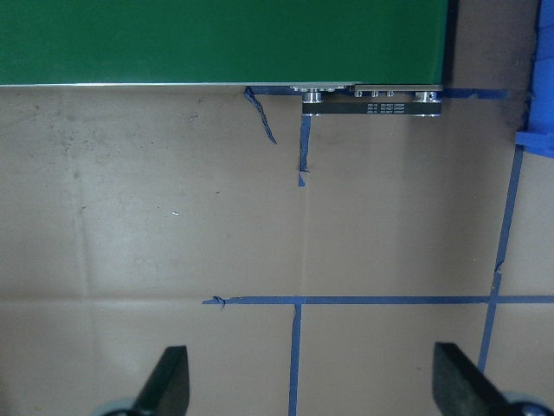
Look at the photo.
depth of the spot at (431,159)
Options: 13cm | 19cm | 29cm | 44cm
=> 44cm
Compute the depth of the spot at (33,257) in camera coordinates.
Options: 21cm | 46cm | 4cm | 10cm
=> 46cm
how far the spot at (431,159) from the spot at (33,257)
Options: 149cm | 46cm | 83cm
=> 46cm
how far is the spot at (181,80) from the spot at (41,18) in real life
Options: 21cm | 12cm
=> 12cm
